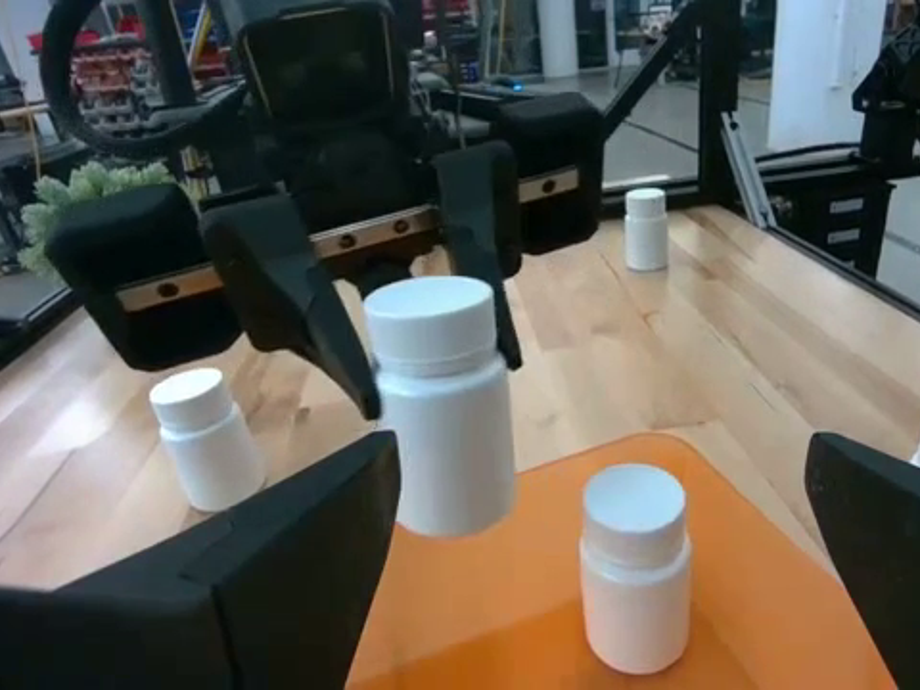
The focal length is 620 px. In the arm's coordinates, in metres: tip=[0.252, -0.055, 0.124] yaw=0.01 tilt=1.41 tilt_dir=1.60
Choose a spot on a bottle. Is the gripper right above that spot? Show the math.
Bottle: at (441, 414)
Where the gripper would land: below the image
Gap right in the image ~ -0.040 m
Gap up in the image ~ 0.046 m
Image right, in the arm's axes = (cos(yaw), sin(yaw)) = (cos(0.01), sin(0.01)) = (1.000, 0.010)
Image up, in the arm's axes = (-sin(yaw), cos(yaw)) = (-0.010, 1.000)
Move = gap right * image right + gap up * image up = -0.040 * (1.000, 0.010) + 0.046 * (-0.010, 1.000) = (-0.040, 0.046) m
Target = tip + move = (0.252, -0.055) + (-0.040, 0.046) = (0.212, -0.009) m
Distance to move = sqrt((-0.040)**2 + 0.046**2) = 0.061 m
Lined up (within 0.02 m)? 0.061 >= 0.02, so no
